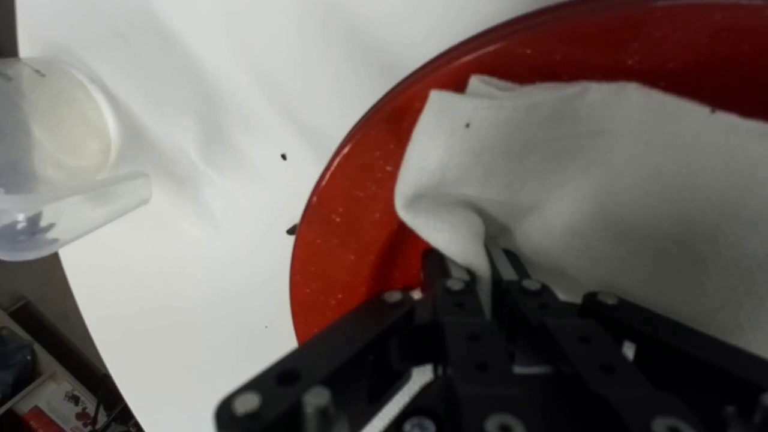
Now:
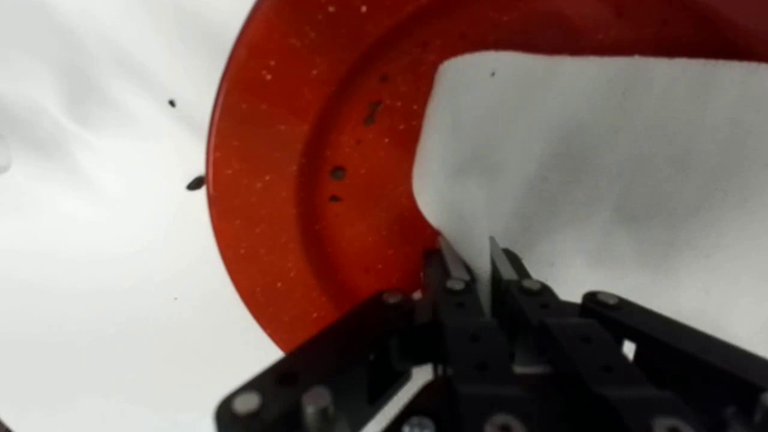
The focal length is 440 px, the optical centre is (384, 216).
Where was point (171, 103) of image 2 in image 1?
[283, 156]
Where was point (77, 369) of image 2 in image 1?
[182, 369]
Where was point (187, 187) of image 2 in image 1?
[286, 231]
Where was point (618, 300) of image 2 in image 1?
on the gripper
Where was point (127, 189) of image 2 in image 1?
[239, 225]
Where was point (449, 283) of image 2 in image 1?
on the gripper
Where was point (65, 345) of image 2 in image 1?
[175, 346]
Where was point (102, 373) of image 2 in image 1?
[200, 377]
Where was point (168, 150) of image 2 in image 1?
[276, 197]
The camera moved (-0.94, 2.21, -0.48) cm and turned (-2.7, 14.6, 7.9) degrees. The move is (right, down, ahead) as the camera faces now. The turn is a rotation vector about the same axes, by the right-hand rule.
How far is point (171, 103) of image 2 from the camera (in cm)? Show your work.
Same point in image 1: (283, 156)
Lens distortion: small
Without the rotation = (283, 156) rotated by (2.7, -14.6, -7.9) degrees = (144, 152)
Parallax in y = 152 − 103 = 49 px
Pixels from centre = 152 − 216 = -64 px
Depth = (focal length × move down − pixels from centre × move ahead) / parallax = (440 × 2.21 − (-64) × (-0.48)) / 49 = (972.4 − 30.72) / 49 = 941.68 / 49 = 19.2 cm
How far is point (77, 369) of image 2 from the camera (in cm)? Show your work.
Same point in image 1: (182, 369)
Lens distortion: small
Without the rotation = (182, 369) rotated by (2.7, -14.6, -7.9) degrees = (58, 407)
Parallax in y = 407 − 369 = 38 px
Pixels from centre = 407 − 216 = 191 px
Depth = (focal length × move down − pixels from centre × move ahead) / parallax = (440 × 2.21 − 191 × (-0.48)) / 38 = (972.4 − (-91.68)) / 38 = 1064.08 / 38 = 28.0 cm
